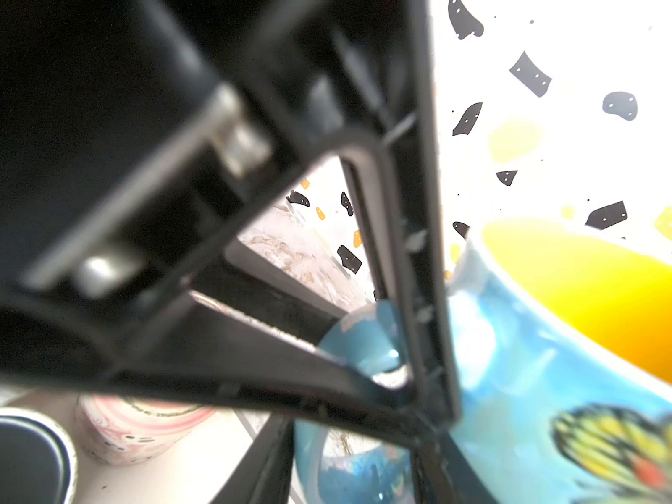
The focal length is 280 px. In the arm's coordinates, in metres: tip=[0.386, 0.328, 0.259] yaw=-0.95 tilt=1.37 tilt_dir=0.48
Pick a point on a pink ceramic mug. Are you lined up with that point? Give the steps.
Pink ceramic mug: pixel (131, 429)
Going straight down, the gripper lands at: (350, 410)
Offset right in the picture ≈ -0.054 m
Offset up in the picture ≈ 0.019 m (as if seen from straight overhead; perspective puts the point's pixel below the landing spot)
Picture right, in the arm's axes = (cos(yaw), sin(yaw)) = (cos(-0.95), sin(-0.95)) = (0.582, -0.813)
Picture up, in the arm's axes = (-sin(yaw), cos(yaw)) = (0.813, 0.582)
Move = offset right × picture right + offset up × picture up = -0.054 × (0.582, -0.813) + 0.019 × (0.813, 0.582) = (-0.016, 0.055) m
New position = tip + move = (0.386, 0.328) + (-0.016, 0.055) = (0.370, 0.383) m
Distance to move = √((-0.016)² + 0.055²) = 0.057 m
Lined up (within 0.02 m)? 0.057 ≥ 0.02, so no
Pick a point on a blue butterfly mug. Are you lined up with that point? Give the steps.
Blue butterfly mug: pixel (652, 439)
Going straight down, the gripper lands at: (350, 410)
Offset right in the picture ≈ 0.016 m
Offset up in the picture ≈ -0.022 m
Picture right, in the arm's axes = (cos(yaw), sin(yaw)) = (cos(-0.95), sin(-0.95)) = (0.582, -0.813)
Picture up, in the arm's axes = (-sin(yaw), cos(yaw)) = (0.813, 0.582)
Move = offset right × picture right + offset up × picture up = 0.016 × (0.582, -0.813) + (-0.022) × (0.813, 0.582) = (-0.009, -0.026) m
New position = tip + move = (0.386, 0.328) + (-0.009, -0.026) = (0.377, 0.302) m
Distance to move = √((-0.009)² + (-0.026)²) = 0.028 m
Lined up (within 0.02 m)? 0.028 ≥ 0.02, so no
